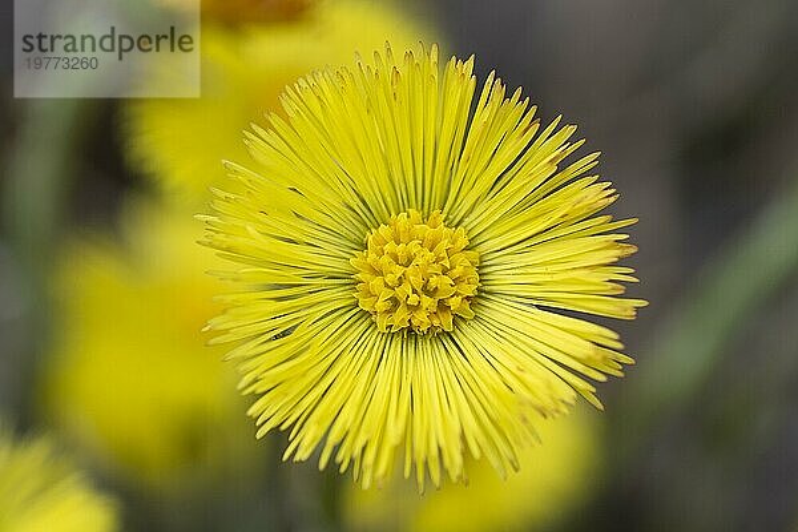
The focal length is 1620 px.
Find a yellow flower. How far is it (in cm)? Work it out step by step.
Position in the image: (416, 271)
Endpoints: (357, 64), (500, 471)
Size in pixels = √((500 - 357)² + (471 - 64)²) = 431 px
True size ≈ 2.5 cm
Depth = focal length · true size / size in pixels = 1620 · 2.5 / 431 = 9.4 cm
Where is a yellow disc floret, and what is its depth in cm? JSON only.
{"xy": [416, 274], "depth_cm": 9.6}
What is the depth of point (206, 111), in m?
0.12
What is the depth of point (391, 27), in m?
0.12
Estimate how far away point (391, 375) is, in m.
0.09
